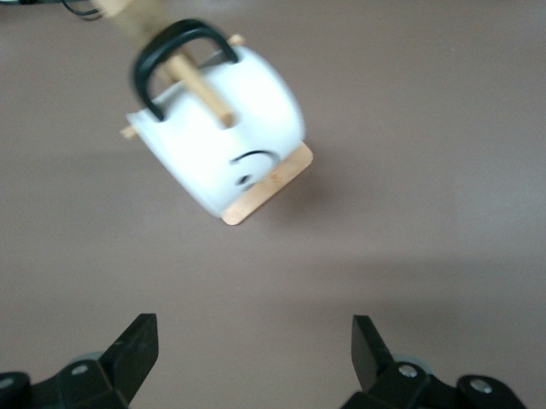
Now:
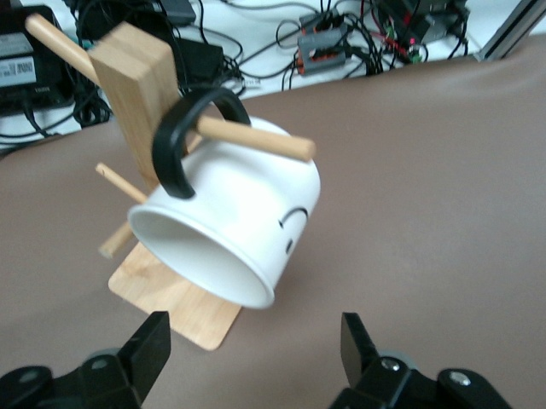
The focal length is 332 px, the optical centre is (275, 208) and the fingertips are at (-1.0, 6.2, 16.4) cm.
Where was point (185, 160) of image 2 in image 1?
[168, 87]
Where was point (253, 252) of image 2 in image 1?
[203, 184]
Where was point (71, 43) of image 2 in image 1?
out of view
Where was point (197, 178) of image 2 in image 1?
[172, 105]
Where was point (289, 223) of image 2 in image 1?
[241, 162]
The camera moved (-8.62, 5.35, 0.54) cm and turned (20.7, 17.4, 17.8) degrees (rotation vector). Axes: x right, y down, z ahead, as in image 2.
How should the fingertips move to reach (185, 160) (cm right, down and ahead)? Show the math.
Same point in image 1: (168, 87)
Lens distortion: small
With the camera's turn undone = (168, 87) rotated by (-20.7, -17.4, -17.8) degrees = (31, 261)
Disparity in x = 31 - 185 = -154 px
Pixels from centre = 31 - 275 = -244 px
Depth = (focal length * move right - pixels from centre * move ahead) / disparity = (332 * (-8.62) - (-244) * 0.54) / (-154) = (-2861.84 - (-131.76)) / (-154) = -2730.08 / (-154) = 17.7 cm
Right of the camera = (x - centre x) * depth / focal length = (185 - 275) * 17.7 / 332 = -4.8 cm
Down from the camera = (y - centre y) * depth / focal length = (160 - 208) * 17.7 / 332 = -2.6 cm
Offset = (right, down, depth) - fingertips = (-4.8, -2.6, 17.7) - (-1.0, 6.2, 16.4) = (-3.8, -8.8, 1.3) cm
Between the fingers? no
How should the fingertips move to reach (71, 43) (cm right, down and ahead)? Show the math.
Same point in image 1: out of view, so can't triangulate
Depth ~ 16.3 cm
Right of the camera ~ -10.2 cm
Down from the camera ~ -8.2 cm
Offset = (right, down, depth) - fingertips = (-10.2, -8.2, 16.3) - (-1.0, 6.2, 16.4) = (-9.2, -14.4, -0.1) cm
Between the fingers? no
